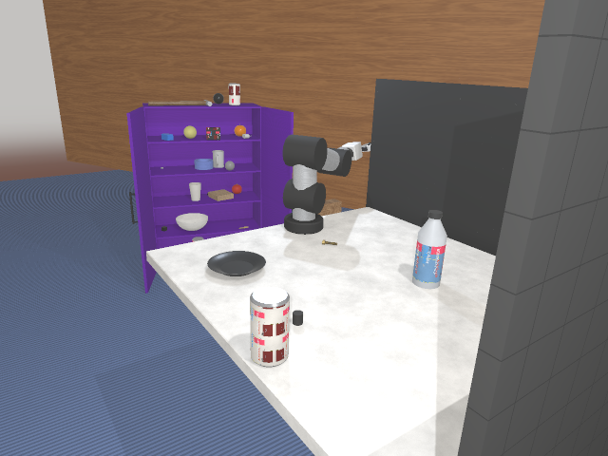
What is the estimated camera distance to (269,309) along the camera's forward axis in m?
0.718

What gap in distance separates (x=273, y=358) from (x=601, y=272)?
50.5cm

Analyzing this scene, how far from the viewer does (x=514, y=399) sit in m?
0.376

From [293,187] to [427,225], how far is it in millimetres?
464

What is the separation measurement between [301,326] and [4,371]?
156.8 centimetres

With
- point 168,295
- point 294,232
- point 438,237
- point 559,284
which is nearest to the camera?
point 559,284

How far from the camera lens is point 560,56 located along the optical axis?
0.880 feet

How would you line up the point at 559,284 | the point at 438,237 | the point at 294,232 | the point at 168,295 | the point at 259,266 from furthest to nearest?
1. the point at 168,295
2. the point at 294,232
3. the point at 259,266
4. the point at 438,237
5. the point at 559,284

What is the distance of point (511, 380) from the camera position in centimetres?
36.1

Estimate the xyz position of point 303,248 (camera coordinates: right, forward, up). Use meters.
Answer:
(-0.001, 1.253, -0.057)

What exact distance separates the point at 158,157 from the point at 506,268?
2675 mm

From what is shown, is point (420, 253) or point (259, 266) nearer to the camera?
point (420, 253)

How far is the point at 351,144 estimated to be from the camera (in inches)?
65.99

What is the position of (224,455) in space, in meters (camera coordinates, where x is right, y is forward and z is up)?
(-0.257, 1.461, -0.738)

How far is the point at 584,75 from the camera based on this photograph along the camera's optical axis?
0.930ft

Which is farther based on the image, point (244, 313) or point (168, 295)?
point (168, 295)

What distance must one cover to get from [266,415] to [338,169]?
921 millimetres

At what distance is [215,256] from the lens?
1141 mm

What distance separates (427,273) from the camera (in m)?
1.034

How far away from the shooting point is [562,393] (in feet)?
1.454

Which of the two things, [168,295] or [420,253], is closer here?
[420,253]

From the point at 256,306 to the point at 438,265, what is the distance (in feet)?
1.612

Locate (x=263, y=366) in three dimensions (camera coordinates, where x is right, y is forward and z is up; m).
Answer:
(-0.068, 0.759, -0.233)
